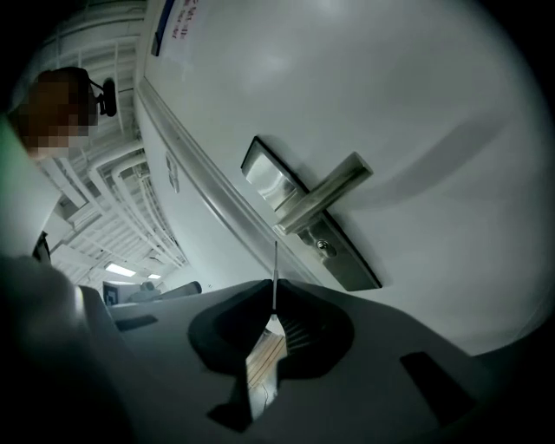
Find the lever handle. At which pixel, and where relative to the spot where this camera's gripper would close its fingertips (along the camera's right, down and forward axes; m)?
[331, 191], offset (0.049, -0.074, -0.010)

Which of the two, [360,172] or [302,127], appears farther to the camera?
[302,127]

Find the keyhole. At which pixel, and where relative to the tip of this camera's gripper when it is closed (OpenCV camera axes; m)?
(324,246), offset (0.084, -0.007, 0.098)

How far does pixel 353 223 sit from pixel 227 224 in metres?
0.28

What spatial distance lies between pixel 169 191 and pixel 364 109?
105.7cm

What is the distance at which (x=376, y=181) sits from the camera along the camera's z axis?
123 mm

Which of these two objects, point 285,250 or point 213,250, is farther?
point 213,250

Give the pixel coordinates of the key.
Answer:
[276, 270]

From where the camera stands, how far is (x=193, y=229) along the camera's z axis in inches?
30.96

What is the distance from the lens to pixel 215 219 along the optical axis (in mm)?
437

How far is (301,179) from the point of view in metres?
0.18

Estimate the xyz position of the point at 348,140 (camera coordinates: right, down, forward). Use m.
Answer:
(0.075, -0.083, 0.118)

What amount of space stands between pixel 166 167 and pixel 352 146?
0.77 meters

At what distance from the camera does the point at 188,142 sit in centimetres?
28.3

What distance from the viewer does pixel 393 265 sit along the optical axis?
0.15 meters

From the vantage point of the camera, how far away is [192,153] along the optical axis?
0.29 m

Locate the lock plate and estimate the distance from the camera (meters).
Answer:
[350,267], 0.196 meters

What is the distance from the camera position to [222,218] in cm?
32.7

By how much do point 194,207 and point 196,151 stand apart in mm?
321

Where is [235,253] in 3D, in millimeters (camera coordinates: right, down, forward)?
(-164, 136, 486)

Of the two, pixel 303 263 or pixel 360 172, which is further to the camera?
pixel 303 263
